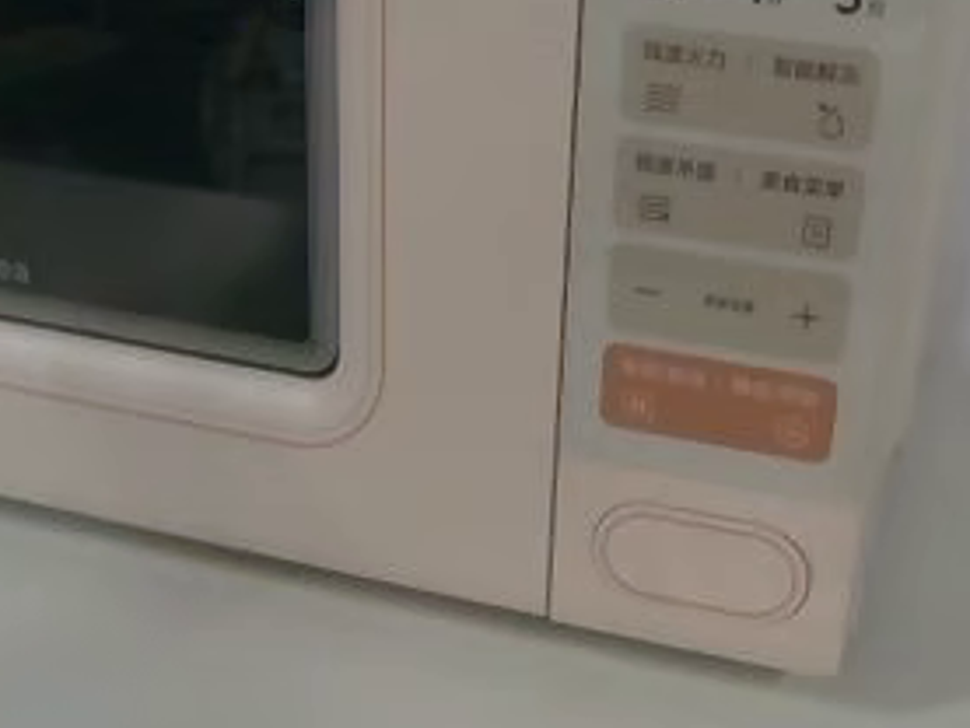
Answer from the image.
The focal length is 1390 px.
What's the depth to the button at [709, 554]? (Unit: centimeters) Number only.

35.8

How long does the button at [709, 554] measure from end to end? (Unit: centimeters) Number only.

5.7

